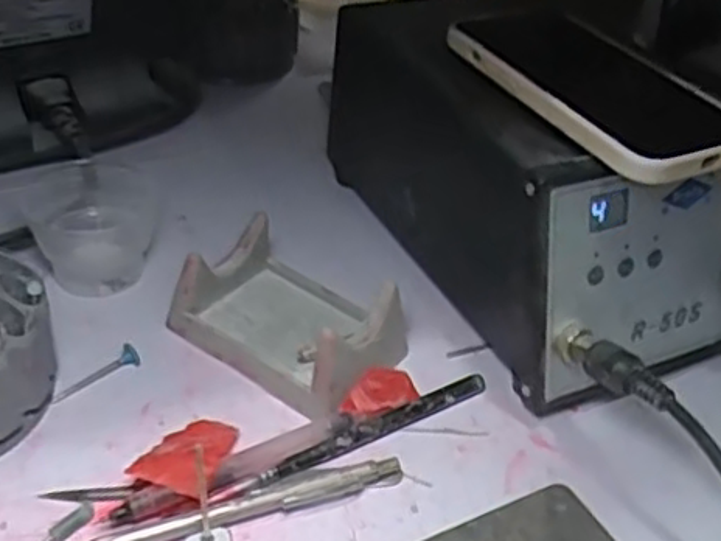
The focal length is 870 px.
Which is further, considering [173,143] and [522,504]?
[173,143]

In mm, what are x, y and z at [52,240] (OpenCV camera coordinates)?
(-153, -15, 433)

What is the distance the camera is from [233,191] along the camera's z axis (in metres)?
0.517

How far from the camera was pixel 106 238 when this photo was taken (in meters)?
0.445

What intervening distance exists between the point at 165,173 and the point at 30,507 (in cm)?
23.4

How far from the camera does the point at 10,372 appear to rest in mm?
337

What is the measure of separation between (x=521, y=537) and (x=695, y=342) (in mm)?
142

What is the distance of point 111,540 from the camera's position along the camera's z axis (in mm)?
318

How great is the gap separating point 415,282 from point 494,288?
73 mm

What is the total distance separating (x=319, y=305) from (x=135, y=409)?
101 millimetres

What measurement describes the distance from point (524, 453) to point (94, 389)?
19.1 cm

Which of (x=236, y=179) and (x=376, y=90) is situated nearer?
(x=376, y=90)

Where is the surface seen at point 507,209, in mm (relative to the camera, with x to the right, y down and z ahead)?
(62, -26, 368)

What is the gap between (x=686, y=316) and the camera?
1.342 feet

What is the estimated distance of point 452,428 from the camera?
0.385 m

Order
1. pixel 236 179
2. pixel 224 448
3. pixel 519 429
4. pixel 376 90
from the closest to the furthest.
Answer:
pixel 224 448, pixel 519 429, pixel 376 90, pixel 236 179

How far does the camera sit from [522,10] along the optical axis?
1.483 feet

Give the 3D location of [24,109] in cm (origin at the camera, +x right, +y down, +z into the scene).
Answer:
(-19.5, -9.3, 50.7)

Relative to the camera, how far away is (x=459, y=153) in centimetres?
39.3

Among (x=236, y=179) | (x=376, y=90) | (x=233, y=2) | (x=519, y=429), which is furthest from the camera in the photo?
(x=233, y=2)

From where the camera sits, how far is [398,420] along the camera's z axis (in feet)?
1.245

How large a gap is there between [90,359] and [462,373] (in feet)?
0.563

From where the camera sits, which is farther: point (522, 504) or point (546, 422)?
point (546, 422)
